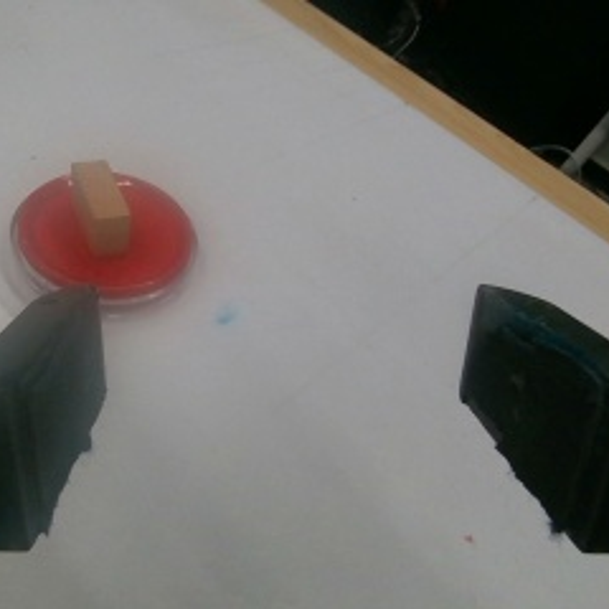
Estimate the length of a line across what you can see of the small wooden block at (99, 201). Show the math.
Real size ≈ 4.0 cm
Edge pixels: (87, 164), (118, 256)
Apparent size = sqrt((118 - 87)^2 + (256 - 164)^2) = 97 px
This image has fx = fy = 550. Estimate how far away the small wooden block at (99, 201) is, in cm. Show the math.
Distance from the camera = focal length * real size / apparent size = 550 * 4.0 / 97 = 22.7 cm
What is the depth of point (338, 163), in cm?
34.9
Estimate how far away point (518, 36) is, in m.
1.598
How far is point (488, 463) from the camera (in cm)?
23.2
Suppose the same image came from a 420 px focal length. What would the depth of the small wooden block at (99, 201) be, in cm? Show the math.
Distance from the camera = focal length * real size / apparent size = 420 * 4.0 / 97 = 17.3 cm
